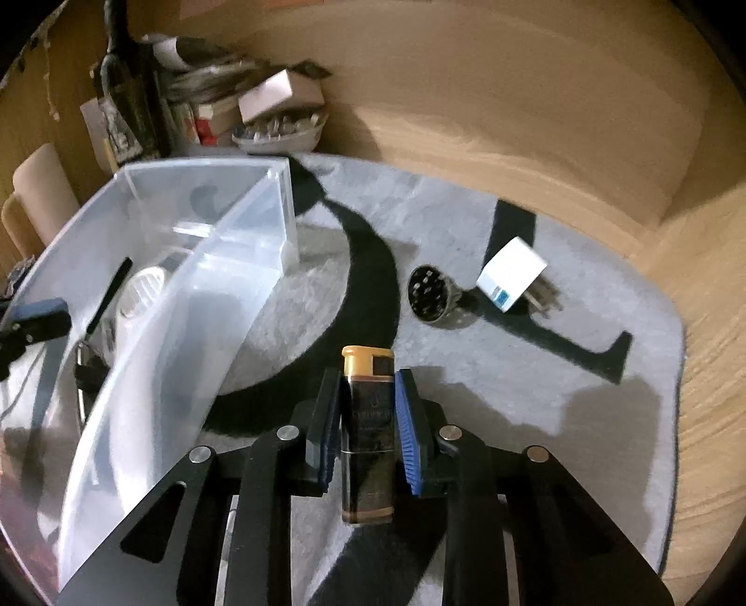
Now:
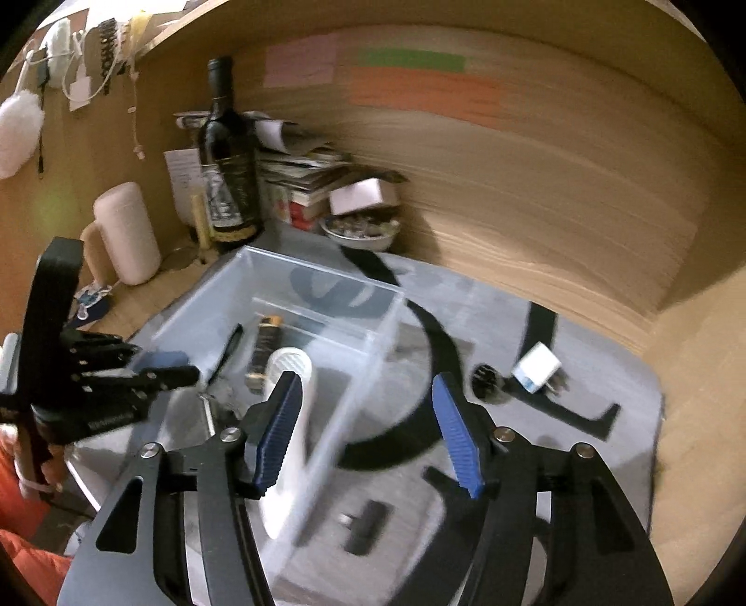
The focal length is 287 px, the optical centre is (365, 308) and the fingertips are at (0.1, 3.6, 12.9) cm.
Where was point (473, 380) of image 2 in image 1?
[415, 293]
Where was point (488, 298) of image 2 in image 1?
[439, 192]
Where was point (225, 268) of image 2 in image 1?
[99, 194]
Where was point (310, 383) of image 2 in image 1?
[175, 313]
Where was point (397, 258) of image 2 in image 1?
[319, 156]
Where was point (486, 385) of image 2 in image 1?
[436, 300]
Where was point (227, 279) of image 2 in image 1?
[103, 207]
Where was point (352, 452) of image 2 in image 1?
[223, 407]
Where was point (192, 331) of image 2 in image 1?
[70, 273]
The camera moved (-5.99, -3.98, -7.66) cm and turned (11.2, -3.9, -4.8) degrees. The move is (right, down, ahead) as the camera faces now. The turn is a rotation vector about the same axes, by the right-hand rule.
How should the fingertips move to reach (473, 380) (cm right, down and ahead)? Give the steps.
Match in image 1: (415, 293)
Lens distortion: too large to triangulate
Depth ~ 24.8 cm
Right of the camera ~ 10.0 cm
Down from the camera ~ 6.7 cm
Offset = (right, down, depth) - fingertips = (10.0, 6.7, 24.8) - (0.1, 3.6, 12.9) = (9.9, 3.1, 11.9) cm
Would the fingertips close on that exact spot? no
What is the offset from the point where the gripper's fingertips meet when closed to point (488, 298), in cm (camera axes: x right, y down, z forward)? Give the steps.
Match in image 1: (439, 192)
Lens distortion: too large to triangulate
Depth ~ 33.9 cm
Right of the camera ~ 15.5 cm
Down from the camera ~ -1.3 cm
Offset = (right, down, depth) - fingertips = (15.5, -1.3, 33.9) - (0.1, 3.6, 12.9) = (15.4, -4.9, 21.0) cm
Would the fingertips close on that exact spot? no
